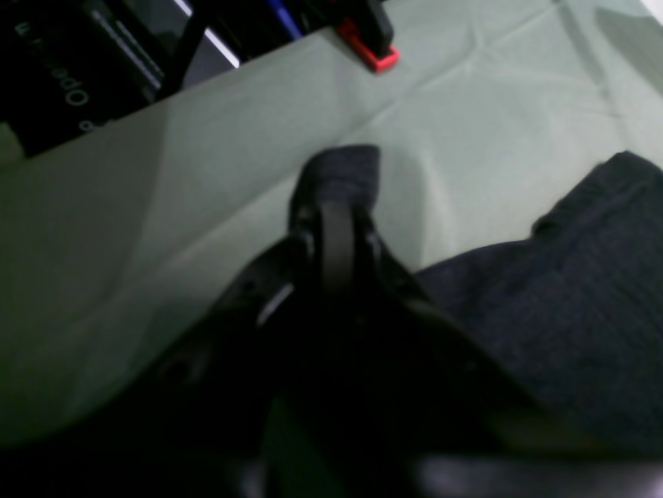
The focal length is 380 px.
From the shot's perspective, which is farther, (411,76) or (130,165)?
(411,76)

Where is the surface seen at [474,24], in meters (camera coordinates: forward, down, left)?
(0.381, -0.227, -0.144)

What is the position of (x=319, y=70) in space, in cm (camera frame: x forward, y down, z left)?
(30.7, -14.6, 1.0)

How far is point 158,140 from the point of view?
248 millimetres

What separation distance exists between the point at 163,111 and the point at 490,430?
0.275 m

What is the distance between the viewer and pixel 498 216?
0.291 m

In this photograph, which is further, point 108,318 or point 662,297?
point 662,297

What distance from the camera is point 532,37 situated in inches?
15.67

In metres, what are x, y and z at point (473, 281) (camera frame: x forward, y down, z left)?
(0.260, 0.023, -0.098)

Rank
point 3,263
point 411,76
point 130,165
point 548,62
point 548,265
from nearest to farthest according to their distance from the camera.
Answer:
point 3,263, point 130,165, point 548,265, point 411,76, point 548,62

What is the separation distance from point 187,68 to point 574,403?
2.192 ft

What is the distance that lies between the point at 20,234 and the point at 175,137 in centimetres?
10.6

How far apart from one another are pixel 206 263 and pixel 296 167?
9.3cm

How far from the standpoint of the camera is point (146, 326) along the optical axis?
0.665 feet

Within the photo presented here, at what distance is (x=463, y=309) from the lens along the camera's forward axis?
25.1 cm

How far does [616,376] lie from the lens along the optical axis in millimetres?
259

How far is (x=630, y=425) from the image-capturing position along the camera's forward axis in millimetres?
248

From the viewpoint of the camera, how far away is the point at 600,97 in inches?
15.20

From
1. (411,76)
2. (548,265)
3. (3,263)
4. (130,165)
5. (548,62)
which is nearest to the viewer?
(3,263)

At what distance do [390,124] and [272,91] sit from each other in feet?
0.315

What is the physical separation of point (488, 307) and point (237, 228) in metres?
0.176

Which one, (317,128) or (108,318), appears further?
(317,128)

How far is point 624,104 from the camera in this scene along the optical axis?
392mm
